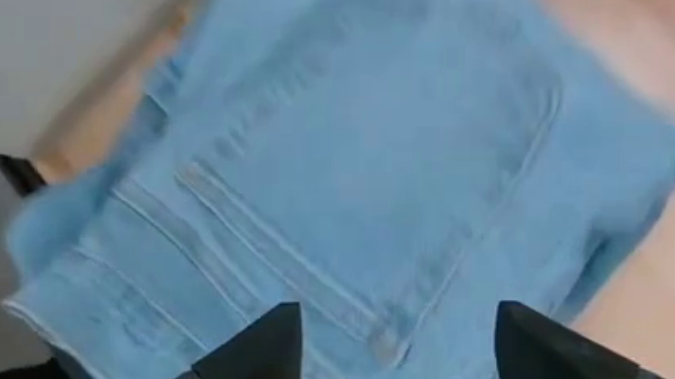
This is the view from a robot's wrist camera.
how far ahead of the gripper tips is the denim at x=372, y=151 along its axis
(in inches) 7.4 inches
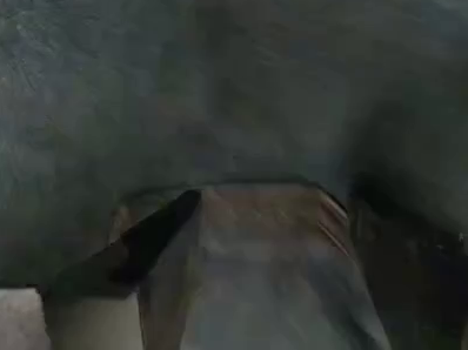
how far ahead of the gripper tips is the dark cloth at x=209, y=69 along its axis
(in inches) 1.0 inches
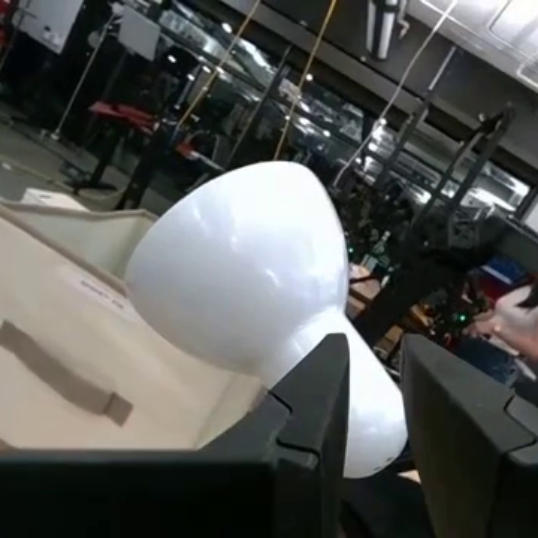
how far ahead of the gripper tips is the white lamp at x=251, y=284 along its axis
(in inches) 4.8 inches
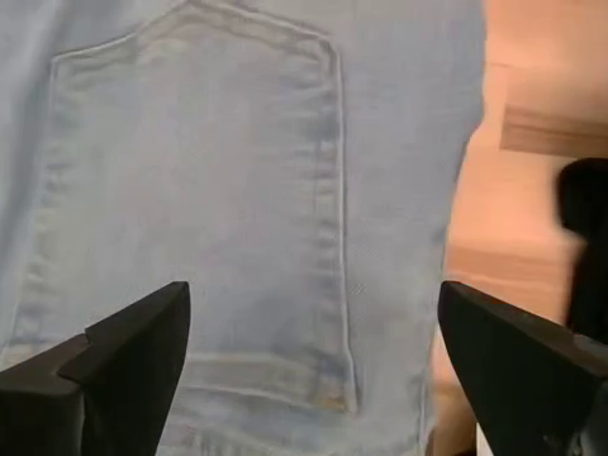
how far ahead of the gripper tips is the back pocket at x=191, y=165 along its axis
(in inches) 4.3 inches
